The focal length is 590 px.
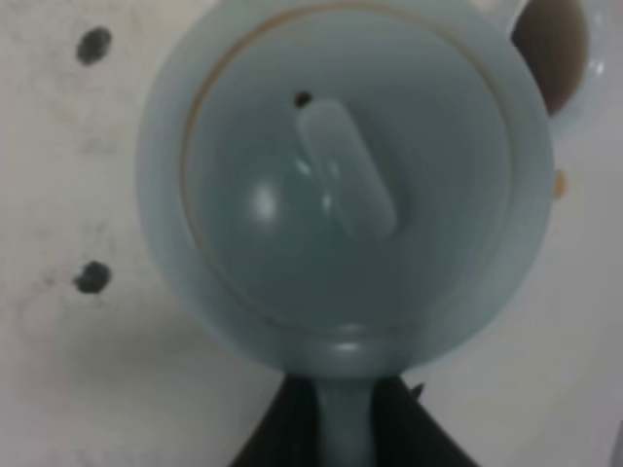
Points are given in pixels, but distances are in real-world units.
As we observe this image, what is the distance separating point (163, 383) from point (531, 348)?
203 millimetres

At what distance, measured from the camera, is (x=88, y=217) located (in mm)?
181

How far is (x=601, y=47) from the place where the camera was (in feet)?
0.695

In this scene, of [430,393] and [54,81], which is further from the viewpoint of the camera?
[430,393]

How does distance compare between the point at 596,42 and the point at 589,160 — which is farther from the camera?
the point at 589,160

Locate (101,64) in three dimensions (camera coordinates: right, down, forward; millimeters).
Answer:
(-60, -48, 170)

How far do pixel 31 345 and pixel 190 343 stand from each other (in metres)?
0.051

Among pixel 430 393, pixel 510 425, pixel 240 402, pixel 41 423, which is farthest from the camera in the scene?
pixel 510 425

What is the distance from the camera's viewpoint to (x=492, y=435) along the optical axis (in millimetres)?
329

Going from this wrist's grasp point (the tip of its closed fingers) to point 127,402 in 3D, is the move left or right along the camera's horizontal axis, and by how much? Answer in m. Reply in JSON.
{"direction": "left", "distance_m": 0.034}

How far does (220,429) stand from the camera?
231 mm

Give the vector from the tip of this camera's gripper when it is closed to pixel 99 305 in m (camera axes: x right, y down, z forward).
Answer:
(-0.071, -0.008, 0.071)

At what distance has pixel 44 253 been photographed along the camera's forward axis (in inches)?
6.99

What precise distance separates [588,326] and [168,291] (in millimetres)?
255

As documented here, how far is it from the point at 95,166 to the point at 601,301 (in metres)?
0.289

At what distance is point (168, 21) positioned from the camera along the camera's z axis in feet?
0.575

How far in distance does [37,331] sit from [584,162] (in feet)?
0.831

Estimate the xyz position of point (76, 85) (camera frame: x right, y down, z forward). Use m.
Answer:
(-0.067, -0.042, 0.168)

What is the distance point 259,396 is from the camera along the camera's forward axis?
0.235m

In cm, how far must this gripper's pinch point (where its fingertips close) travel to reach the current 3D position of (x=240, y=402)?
12.1

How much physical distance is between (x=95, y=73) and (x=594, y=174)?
24.3 cm

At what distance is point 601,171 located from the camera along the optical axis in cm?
30.5

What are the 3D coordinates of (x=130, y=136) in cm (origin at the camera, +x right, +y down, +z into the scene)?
(-5.5, -3.0, 18.0)

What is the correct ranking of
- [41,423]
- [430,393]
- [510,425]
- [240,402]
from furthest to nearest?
[510,425], [430,393], [240,402], [41,423]

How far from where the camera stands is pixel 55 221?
0.176 metres

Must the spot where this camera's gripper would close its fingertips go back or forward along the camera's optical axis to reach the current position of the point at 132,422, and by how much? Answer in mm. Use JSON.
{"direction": "back", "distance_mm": 18}

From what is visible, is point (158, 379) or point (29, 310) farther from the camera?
point (158, 379)
